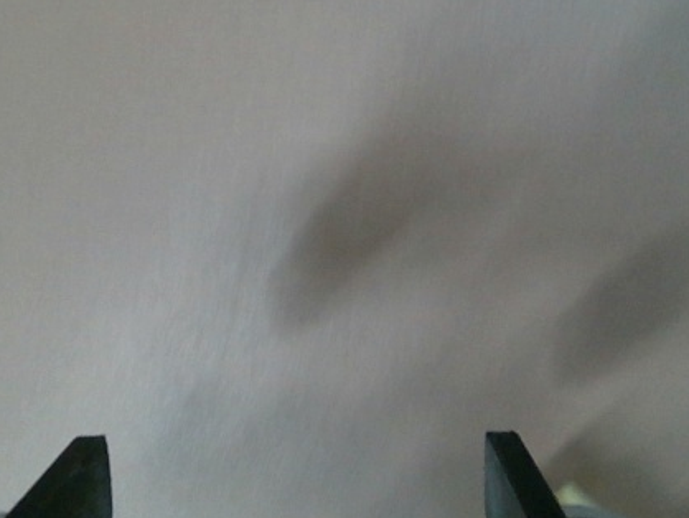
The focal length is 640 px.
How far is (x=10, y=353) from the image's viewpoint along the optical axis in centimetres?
23.1

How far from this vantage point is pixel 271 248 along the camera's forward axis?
7.54 inches

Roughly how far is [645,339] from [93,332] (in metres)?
0.172

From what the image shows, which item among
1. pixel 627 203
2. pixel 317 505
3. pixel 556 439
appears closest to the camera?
pixel 627 203

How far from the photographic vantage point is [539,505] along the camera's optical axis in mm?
120

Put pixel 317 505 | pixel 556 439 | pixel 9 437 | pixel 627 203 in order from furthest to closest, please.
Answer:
1. pixel 9 437
2. pixel 317 505
3. pixel 556 439
4. pixel 627 203

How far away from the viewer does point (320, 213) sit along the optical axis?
0.184 m

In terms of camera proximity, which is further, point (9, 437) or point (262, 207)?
point (9, 437)

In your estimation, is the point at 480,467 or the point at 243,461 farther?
the point at 243,461

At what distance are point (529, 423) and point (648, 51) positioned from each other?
0.106 m

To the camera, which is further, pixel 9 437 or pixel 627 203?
pixel 9 437

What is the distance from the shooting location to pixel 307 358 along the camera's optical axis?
0.200m

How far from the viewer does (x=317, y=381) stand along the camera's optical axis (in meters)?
0.201

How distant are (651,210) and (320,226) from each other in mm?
88

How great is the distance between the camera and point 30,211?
0.210m

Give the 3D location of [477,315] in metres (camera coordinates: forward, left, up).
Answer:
(0.182, -0.037, -0.016)

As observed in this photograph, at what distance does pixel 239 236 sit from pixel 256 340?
0.034m

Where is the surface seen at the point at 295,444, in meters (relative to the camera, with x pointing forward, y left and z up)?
(0.210, 0.016, -0.060)

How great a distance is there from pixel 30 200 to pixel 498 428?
16.5 cm

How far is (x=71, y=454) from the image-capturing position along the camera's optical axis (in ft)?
0.457

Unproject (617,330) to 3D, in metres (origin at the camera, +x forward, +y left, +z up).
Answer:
(0.173, -0.073, -0.019)

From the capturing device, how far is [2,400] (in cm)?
23.8

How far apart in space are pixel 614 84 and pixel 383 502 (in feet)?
0.467
